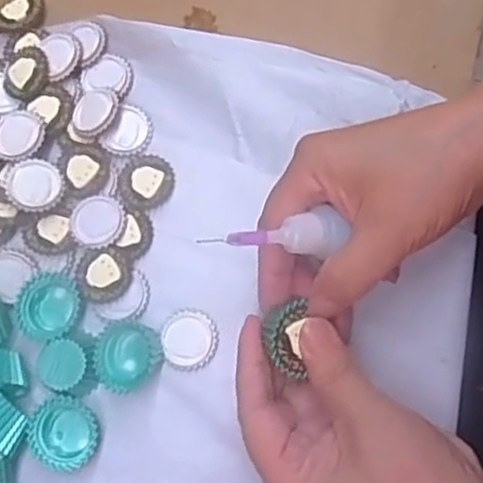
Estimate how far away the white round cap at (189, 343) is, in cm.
34.3
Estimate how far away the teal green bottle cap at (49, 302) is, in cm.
34.7
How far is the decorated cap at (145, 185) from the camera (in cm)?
36.1
